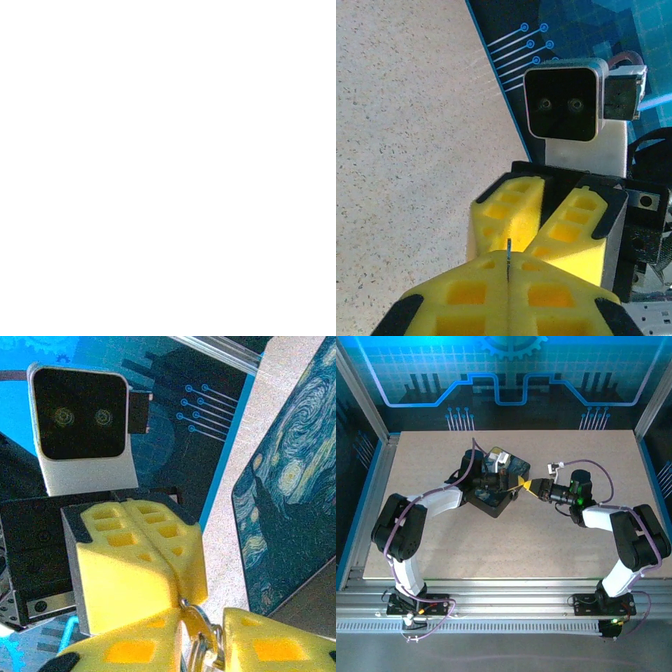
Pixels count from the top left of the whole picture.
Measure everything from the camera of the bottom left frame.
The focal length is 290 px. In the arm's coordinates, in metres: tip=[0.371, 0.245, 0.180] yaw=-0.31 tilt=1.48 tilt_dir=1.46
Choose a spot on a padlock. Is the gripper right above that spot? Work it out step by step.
Padlock: pixel (208, 643)
Where the gripper would land: (201, 621)
Offset right in the image: about 0.003 m
Offset up in the image: about -0.009 m
Image right, in the arm's axes = (cos(yaw), sin(yaw)) = (cos(-0.31), sin(-0.31)) = (0.952, -0.305)
Image up, in the arm's axes = (-sin(yaw), cos(yaw)) = (0.305, 0.952)
Move = offset right * image right + offset up * image up = 0.003 * (0.952, -0.305) + (-0.009) * (0.305, 0.952) = (0.000, -0.009) m
New position = tip + move = (0.371, 0.245) + (0.000, -0.009) = (0.371, 0.236) m
Distance to move = sqrt(0.000^2 + (-0.009)^2) = 0.009 m
Lined up (within 0.02 m)? 0.009 < 0.02, so yes
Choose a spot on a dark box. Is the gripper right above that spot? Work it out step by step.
Dark box: pixel (329, 460)
Where the gripper would land: (201, 621)
Offset right in the image: about 0.029 m
Offset up in the image: about 0.120 m
Image right, in the arm's axes = (cos(yaw), sin(yaw)) = (cos(-0.31), sin(-0.31)) = (0.952, -0.305)
Image up, in the arm's axes = (-sin(yaw), cos(yaw)) = (0.305, 0.952)
Move = offset right * image right + offset up * image up = 0.029 * (0.952, -0.305) + 0.120 * (0.305, 0.952) = (0.064, 0.105) m
New position = tip + move = (0.371, 0.245) + (0.064, 0.105) = (0.435, 0.350) m
Distance to move = sqrt(0.064^2 + 0.105^2) = 0.123 m
Lined up (within 0.02 m)? 0.123 >= 0.02, so no
